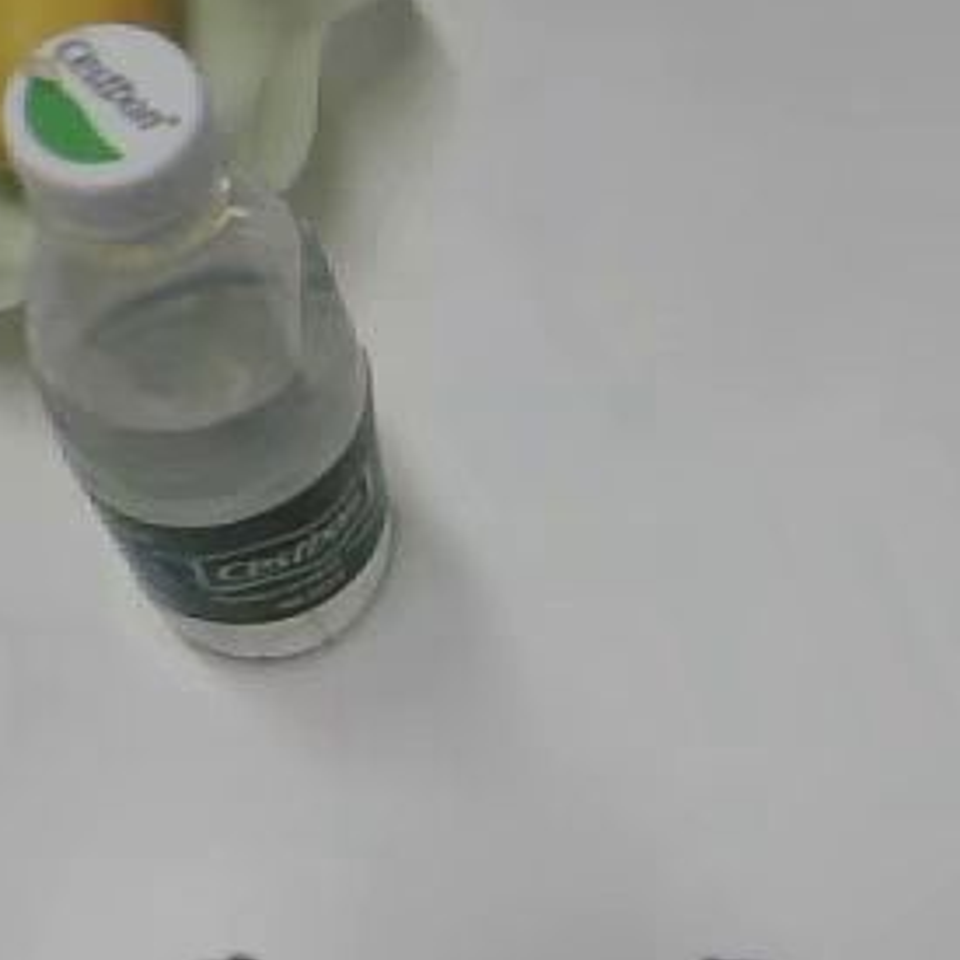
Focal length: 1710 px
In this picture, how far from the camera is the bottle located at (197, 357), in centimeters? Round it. 30 cm.
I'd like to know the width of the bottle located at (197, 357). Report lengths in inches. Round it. 2 in.
